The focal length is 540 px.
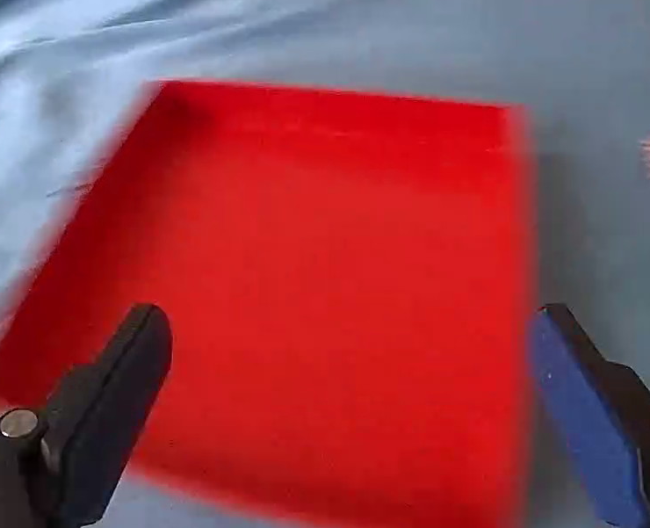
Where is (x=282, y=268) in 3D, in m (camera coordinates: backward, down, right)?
(-0.282, 0.002, -0.022)

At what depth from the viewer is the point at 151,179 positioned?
325mm

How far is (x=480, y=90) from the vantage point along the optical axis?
13.98 inches

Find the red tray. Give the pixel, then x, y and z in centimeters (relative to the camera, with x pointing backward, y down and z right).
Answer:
(304, 279), at (-27.7, 0.8, -1.1)

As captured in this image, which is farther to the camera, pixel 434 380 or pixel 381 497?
pixel 434 380

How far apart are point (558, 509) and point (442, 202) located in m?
0.176

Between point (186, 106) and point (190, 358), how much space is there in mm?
178

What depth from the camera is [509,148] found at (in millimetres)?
285

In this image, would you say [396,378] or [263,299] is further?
[263,299]

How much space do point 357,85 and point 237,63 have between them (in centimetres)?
9.9

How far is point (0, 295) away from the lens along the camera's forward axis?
286 mm

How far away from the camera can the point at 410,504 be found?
0.210 metres

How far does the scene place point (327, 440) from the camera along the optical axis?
0.230 metres

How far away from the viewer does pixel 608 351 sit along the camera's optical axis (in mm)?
240

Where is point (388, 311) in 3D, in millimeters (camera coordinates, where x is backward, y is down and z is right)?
(-263, 24, 31)

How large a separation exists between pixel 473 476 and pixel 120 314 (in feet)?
0.622

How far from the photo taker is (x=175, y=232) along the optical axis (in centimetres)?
30.1

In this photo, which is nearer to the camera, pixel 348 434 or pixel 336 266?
pixel 348 434
